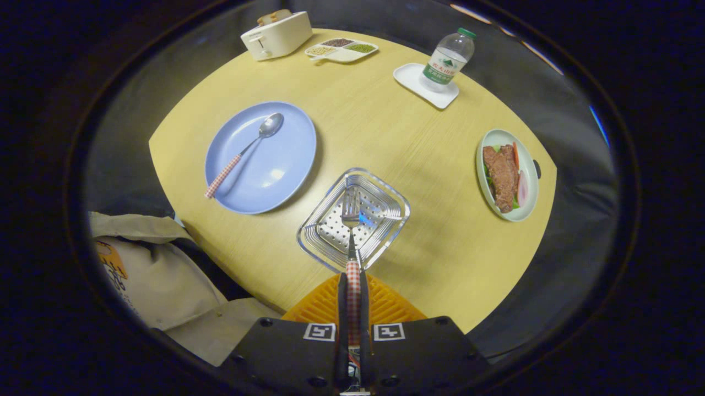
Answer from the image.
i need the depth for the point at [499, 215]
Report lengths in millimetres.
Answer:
around 256 mm
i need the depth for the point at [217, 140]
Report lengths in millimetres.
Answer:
around 233 mm
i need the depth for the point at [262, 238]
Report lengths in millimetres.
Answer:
around 265 mm
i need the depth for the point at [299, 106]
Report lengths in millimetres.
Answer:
around 274 mm
